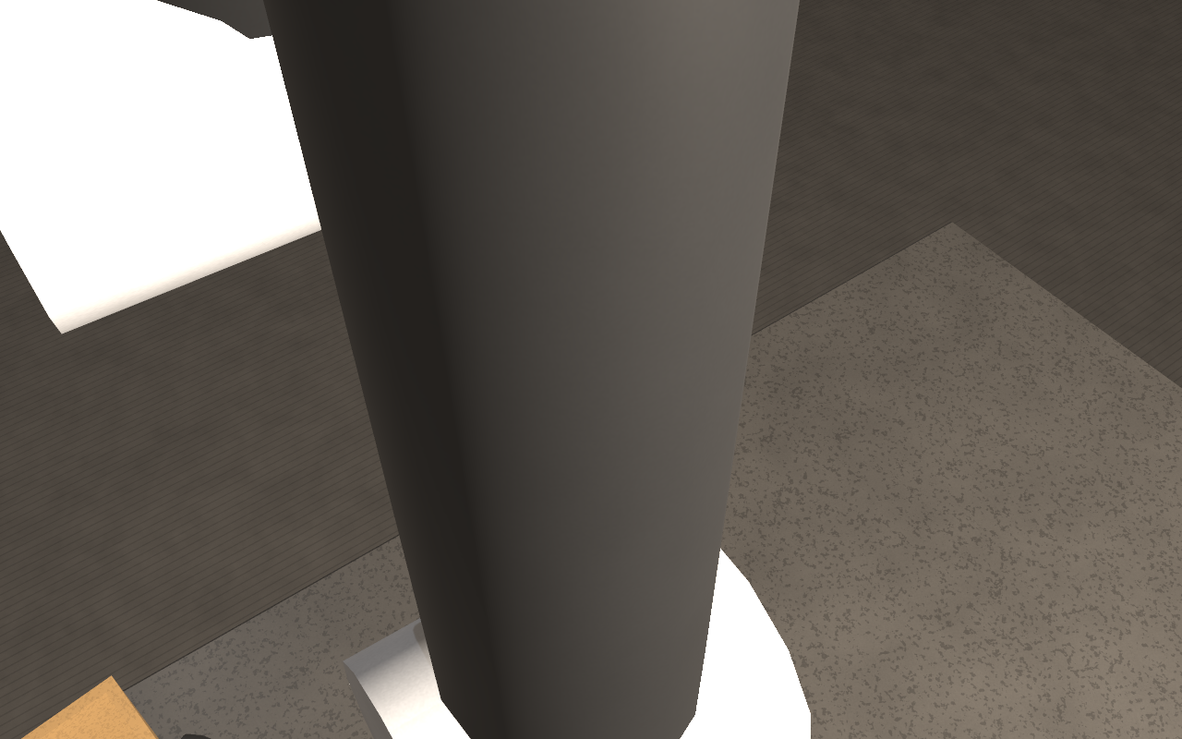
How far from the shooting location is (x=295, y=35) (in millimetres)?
118

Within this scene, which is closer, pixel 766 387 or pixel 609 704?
pixel 609 704

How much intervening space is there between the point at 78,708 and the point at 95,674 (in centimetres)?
111.4

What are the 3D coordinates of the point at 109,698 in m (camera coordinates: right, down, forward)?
(-0.181, 0.124, 0.413)

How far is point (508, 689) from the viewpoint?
212 mm

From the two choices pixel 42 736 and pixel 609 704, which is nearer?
pixel 609 704

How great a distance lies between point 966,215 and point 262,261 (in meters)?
1.24

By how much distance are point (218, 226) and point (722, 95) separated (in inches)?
3.41

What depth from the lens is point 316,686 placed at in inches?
19.28

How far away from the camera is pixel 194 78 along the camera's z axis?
0.15 metres

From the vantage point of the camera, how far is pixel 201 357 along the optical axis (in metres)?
1.74

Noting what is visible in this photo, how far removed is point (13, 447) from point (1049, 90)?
199.2cm

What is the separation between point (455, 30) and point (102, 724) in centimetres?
39.7

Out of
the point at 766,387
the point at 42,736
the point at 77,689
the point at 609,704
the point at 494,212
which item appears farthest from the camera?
the point at 77,689

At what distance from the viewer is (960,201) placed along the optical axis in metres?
1.99

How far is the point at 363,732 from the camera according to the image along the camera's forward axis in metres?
0.48

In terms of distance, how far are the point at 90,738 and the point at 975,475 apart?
424mm

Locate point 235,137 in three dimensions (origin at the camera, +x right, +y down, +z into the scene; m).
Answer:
(-0.050, -0.033, 0.155)

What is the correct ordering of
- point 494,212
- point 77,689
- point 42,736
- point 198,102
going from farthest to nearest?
point 77,689
point 42,736
point 198,102
point 494,212

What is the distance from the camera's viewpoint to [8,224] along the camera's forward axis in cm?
14.5

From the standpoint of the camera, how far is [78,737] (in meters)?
0.41

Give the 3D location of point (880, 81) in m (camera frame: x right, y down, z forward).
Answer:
(0.589, -0.585, 2.232)
